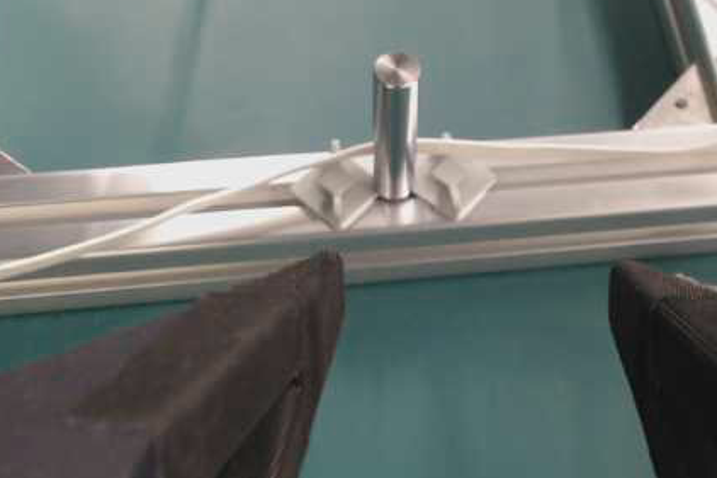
> the upright pin how wide
Answer in mm.
11 mm
> Depth reading at the upright pin?
1. 598 mm
2. 287 mm
3. 138 mm
2
